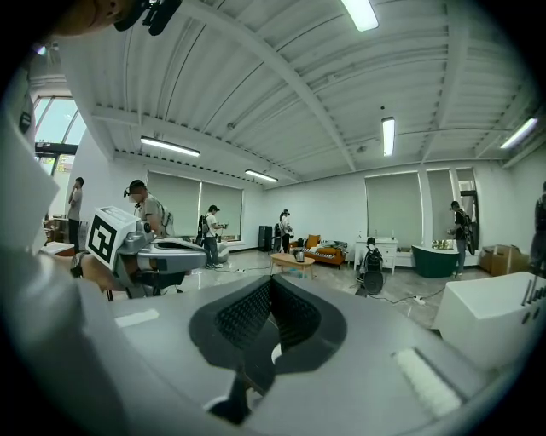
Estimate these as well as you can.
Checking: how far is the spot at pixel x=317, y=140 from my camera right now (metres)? I'd say 2.444 m.
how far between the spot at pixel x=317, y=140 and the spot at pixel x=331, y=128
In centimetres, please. I get 68.3 cm.
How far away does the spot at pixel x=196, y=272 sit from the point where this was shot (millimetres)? Roughly 2671 mm from the viewpoint.
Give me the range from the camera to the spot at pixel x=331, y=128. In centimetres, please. 178.2 cm.
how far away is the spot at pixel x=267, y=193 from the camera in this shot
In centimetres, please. About 587.8 cm from the camera.
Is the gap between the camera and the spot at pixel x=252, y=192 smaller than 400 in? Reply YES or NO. YES
